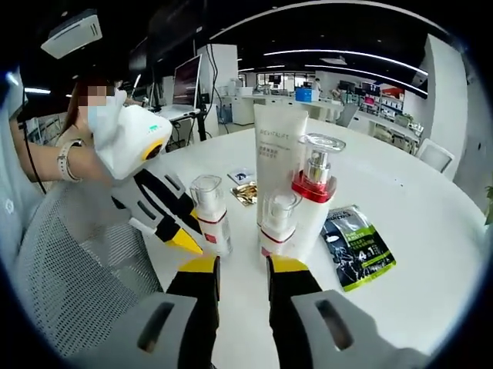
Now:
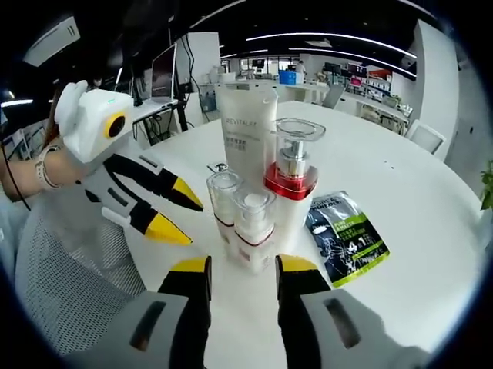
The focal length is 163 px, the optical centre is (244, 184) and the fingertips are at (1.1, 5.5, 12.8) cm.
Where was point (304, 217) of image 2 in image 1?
[323, 221]
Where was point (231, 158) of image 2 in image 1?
[262, 165]
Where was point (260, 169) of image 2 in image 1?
[289, 175]
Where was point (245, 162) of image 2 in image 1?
[275, 169]
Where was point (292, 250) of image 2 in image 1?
[308, 254]
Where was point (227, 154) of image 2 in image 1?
[258, 161]
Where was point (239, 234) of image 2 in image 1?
[264, 231]
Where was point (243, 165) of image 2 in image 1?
[273, 171]
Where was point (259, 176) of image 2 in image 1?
[288, 180]
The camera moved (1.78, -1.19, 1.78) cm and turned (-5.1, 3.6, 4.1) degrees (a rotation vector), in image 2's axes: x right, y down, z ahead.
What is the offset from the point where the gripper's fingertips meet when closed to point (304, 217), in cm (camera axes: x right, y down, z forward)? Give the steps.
Same point in image 1: (323, 221)
Lens distortion: small
Without the rotation = (323, 221) rotated by (5.1, -3.6, -4.1) degrees = (312, 200)
Shift in y = 200 - 217 = -17 px
Pixels from centre = 200 - 184 = 16 px
Depth = (focal length × move down - pixels from centre × move ahead) / shift = (163 × (-1.19) - 16 × 1.78) / (-17) = (-193.97 - 28.48) / (-17) = -222.45 / (-17) = 13.1 cm
Right of the camera ≈ 5.2 cm
Down from the camera ≈ 2.9 cm
From the fingertips = (right, down, depth) - fingertips = (5.2, 2.9, 13.1) - (1.1, 5.5, 12.8) = (4.1, -2.6, 0.3) cm
If I closed now, would that point be between the fingertips? no
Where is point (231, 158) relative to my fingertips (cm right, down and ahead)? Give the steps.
Same point in image 1: (262, 165)
Lens distortion: small
Without the rotation = (262, 165) rotated by (5.1, -3.6, -4.1) degrees = (250, 149)
Shift in x = 250 - 231 = 19 px
Pixels from centre = 250 - 244 = 6 px
Depth = (focal length × move right - pixels from centre × move ahead) / shift = (163 × 1.78 - 6 × 1.78) / 19 = (290.14 - 10.68) / 19 = 279.46 / 19 = 14.7 cm
Right of the camera = (x - centre x) × depth / focal length = (231 - 244) × 14.7 / 163 = -1.2 cm
Down from the camera = (y - centre y) × depth / focal length = (158 - 184) × 14.7 / 163 = -2.3 cm
From the fingertips = (right, down, depth) - fingertips = (-1.2, -2.3, 14.7) - (1.1, 5.5, 12.8) = (-2.3, -7.8, 1.9) cm
If I closed now, would that point be between the fingertips? no
